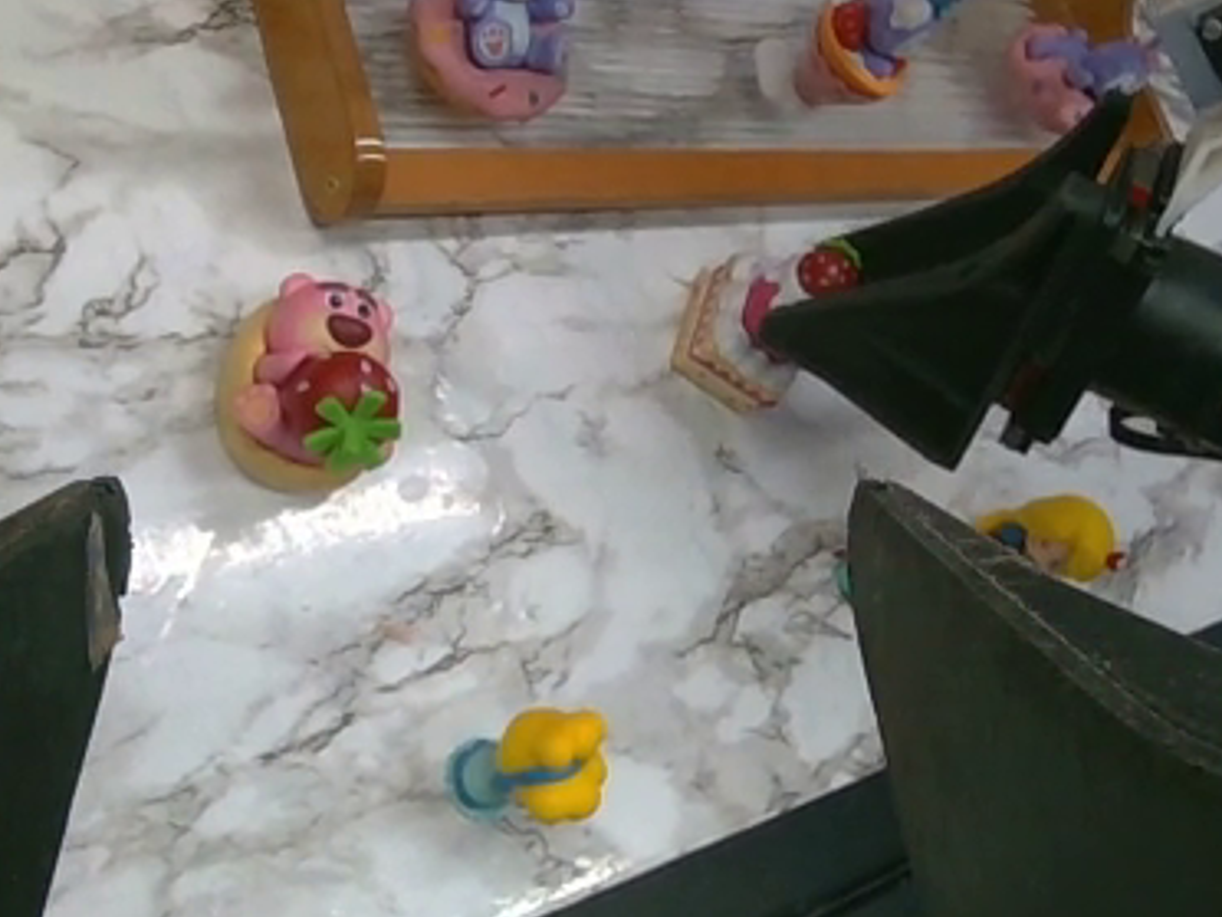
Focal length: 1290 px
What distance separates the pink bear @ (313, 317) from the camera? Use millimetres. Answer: About 372 millimetres
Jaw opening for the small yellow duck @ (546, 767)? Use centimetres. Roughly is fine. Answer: About 3 centimetres
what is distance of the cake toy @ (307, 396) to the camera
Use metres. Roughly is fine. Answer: About 0.35 metres
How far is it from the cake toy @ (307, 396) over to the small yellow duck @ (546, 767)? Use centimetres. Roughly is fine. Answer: About 12 centimetres
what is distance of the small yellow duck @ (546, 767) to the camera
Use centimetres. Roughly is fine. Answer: About 35 centimetres
